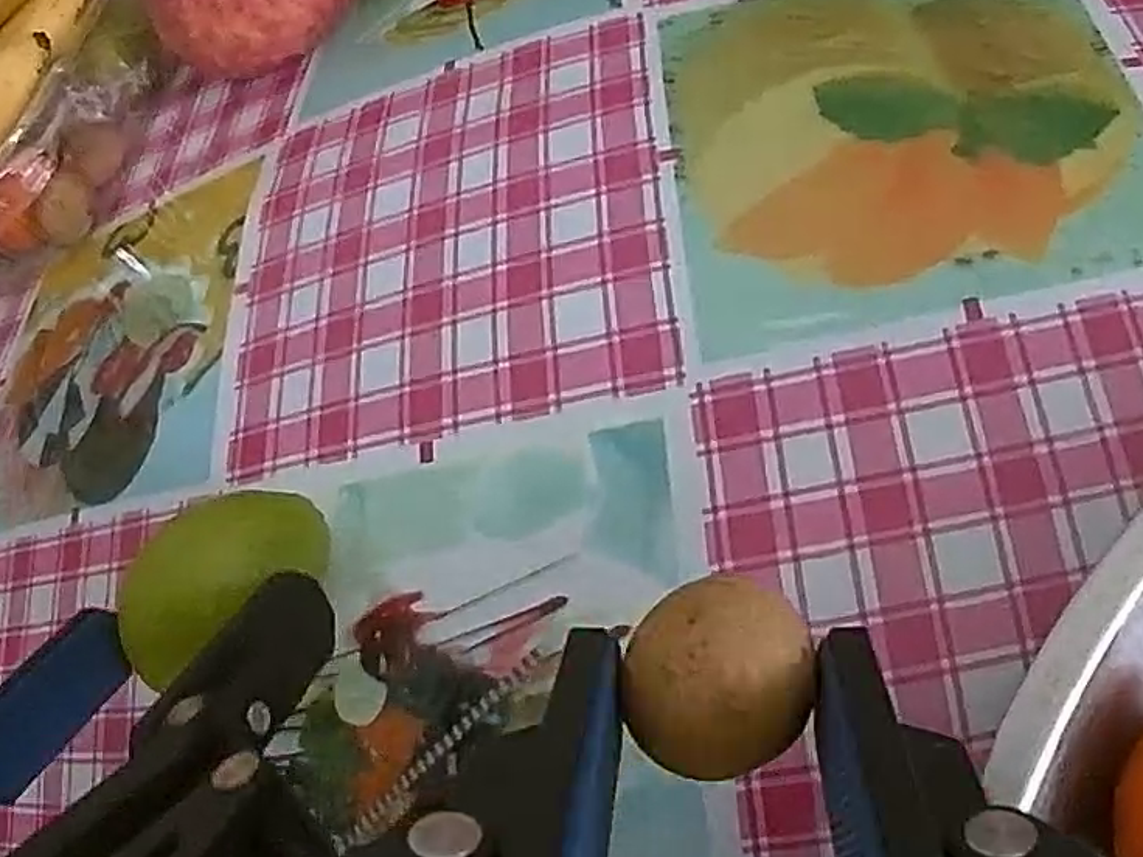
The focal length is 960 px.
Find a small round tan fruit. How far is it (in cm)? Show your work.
Position in the image: (724, 652)
Edges: (719, 573), (719, 780)
Apparent span = 780 - 573 = 207 px
Physical span: about 2.6 cm
Depth = focal length * physical span / apparent span = 960 * 2.6 / 207 = 12.1 cm
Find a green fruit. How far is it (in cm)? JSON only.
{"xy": [198, 569], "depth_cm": 17.6}
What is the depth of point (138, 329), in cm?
25.9
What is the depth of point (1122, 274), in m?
0.188
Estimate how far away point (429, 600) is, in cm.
19.7
